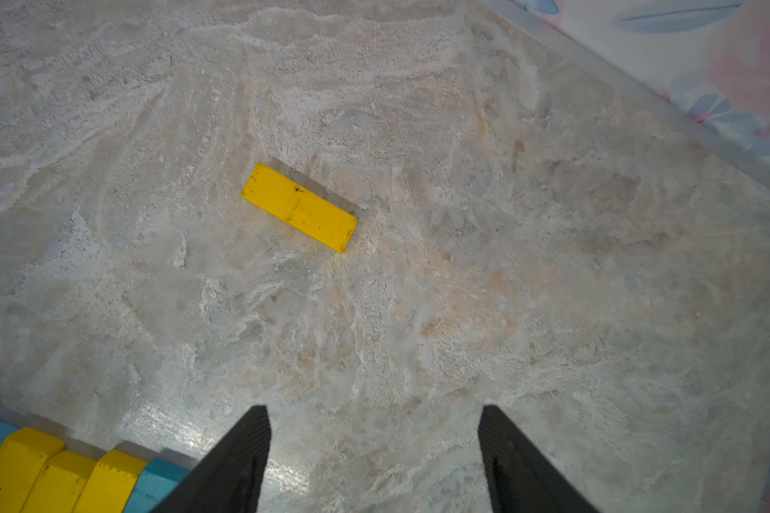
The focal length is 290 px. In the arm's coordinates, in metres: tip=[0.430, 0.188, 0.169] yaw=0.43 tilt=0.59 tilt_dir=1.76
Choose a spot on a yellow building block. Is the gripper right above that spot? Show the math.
Yellow building block: at (117, 469)
Where the gripper would land: (352, 342)
Offset right in the picture ≈ -0.166 m
Offset up in the picture ≈ -0.078 m
Picture right, in the arm's axes = (cos(yaw), sin(yaw)) = (cos(0.43), sin(0.43)) = (0.909, 0.417)
Picture up, in the arm's axes = (-sin(yaw), cos(yaw)) = (-0.417, 0.909)
Move = offset right * picture right + offset up * picture up = -0.166 * (0.909, 0.417) + (-0.078) * (-0.417, 0.909) = (-0.118, -0.140) m
New position = tip + move = (0.430, 0.188) + (-0.118, -0.140) = (0.312, 0.048) m
Length of the move = sqrt((-0.118)^2 + (-0.140)^2) = 0.183 m
Lined up (within 0.02 m)? 0.183 >= 0.02, so no
